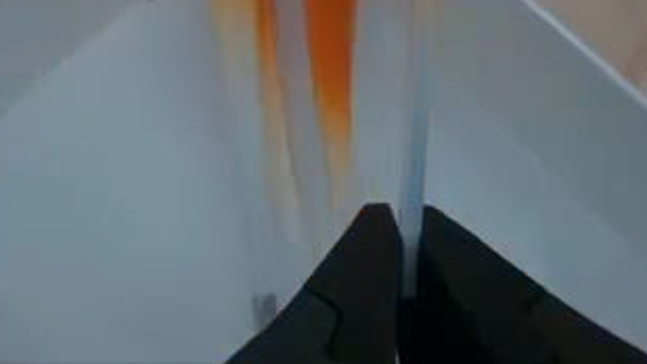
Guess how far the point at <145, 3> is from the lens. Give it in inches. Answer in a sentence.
Looking through the camera, the point at <145, 3> is about 7.5 inches away.

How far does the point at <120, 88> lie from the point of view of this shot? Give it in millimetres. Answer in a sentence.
Seen from the camera, the point at <120, 88> lies at a depth of 188 millimetres.

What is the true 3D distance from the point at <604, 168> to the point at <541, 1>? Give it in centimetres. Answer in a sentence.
A string stretched from the point at <604, 168> to the point at <541, 1> would measure 5.0 centimetres.

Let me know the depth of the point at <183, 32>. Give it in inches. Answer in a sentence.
The estimated depth of the point at <183, 32> from the camera is 7.5 inches.

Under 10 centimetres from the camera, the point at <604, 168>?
no

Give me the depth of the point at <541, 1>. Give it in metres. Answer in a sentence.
The estimated depth of the point at <541, 1> from the camera is 0.184 metres.

